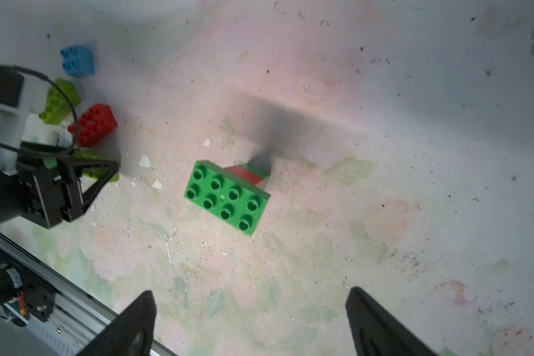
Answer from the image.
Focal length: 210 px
How far does the dark green oblong brick sit from the gripper fingertips? Round it.

around 3 inches

